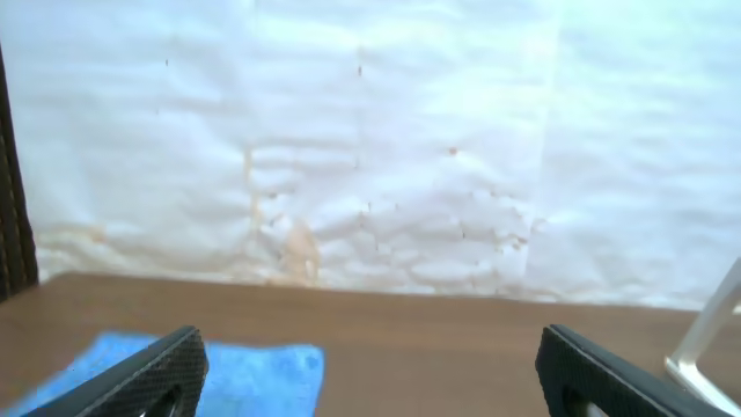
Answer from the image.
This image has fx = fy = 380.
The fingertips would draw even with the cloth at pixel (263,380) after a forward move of 0.217 m.
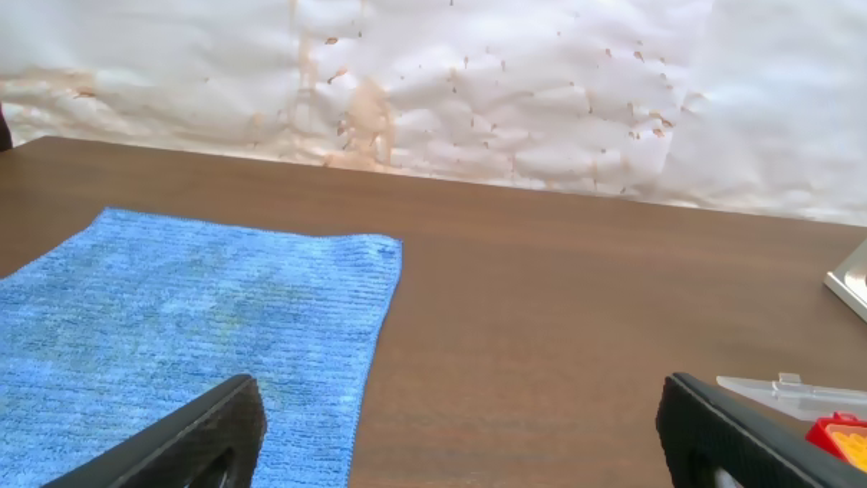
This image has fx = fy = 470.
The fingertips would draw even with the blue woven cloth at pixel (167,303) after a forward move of 0.205 m.
